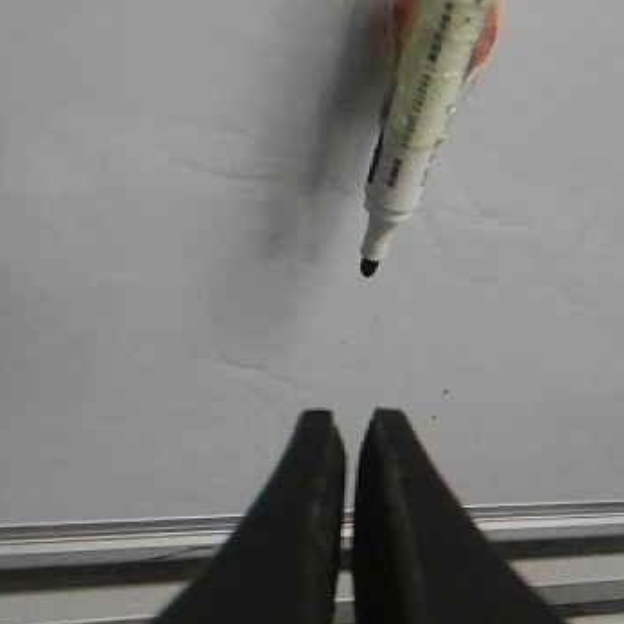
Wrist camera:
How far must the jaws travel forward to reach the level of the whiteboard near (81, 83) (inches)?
The whiteboard is 4.3 inches ahead.
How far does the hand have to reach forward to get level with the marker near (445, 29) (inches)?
The marker near (445, 29) is 3.9 inches ahead.
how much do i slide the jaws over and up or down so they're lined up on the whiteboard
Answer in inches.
2.4 inches to the left and 1.2 inches up in the gripper's frame.
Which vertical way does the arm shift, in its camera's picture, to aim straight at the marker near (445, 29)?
Direction: up.
